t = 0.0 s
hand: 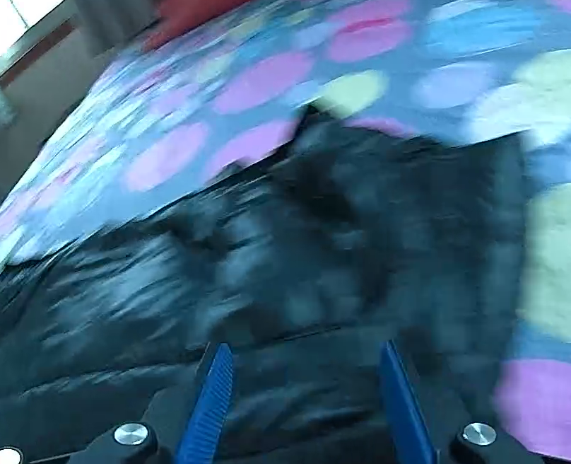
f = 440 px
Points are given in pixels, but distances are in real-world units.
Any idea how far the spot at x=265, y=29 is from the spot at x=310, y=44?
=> 25.1 cm.
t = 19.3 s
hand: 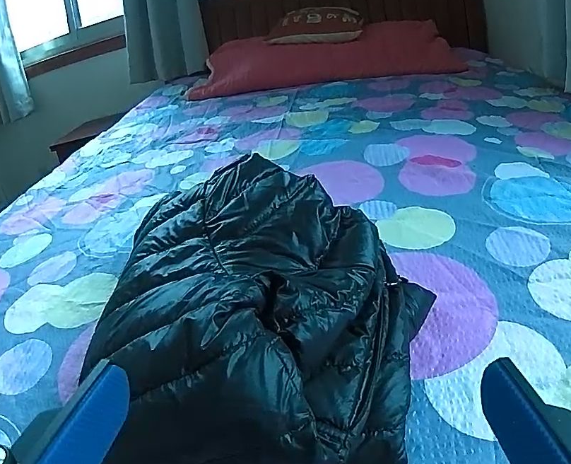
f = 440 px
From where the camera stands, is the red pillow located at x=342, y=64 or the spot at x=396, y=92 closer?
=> The spot at x=396, y=92.
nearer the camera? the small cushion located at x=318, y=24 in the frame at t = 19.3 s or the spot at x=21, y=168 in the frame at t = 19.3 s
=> The small cushion located at x=318, y=24 in the frame at t = 19.3 s.
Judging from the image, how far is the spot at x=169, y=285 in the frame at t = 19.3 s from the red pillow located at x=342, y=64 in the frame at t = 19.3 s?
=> 128.7 cm.
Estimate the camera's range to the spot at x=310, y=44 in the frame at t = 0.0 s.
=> 61.8 cm.
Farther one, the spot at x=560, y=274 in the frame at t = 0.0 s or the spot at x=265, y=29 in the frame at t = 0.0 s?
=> The spot at x=265, y=29 in the frame at t = 0.0 s.
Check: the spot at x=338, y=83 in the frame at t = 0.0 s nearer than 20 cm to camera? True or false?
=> False.
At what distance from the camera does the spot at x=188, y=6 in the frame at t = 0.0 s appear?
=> 135.8 cm.
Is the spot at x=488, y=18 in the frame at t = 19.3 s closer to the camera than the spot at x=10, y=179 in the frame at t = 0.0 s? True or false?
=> True.
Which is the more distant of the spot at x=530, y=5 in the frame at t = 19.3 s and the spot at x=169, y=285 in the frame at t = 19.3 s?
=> The spot at x=530, y=5 in the frame at t = 19.3 s.
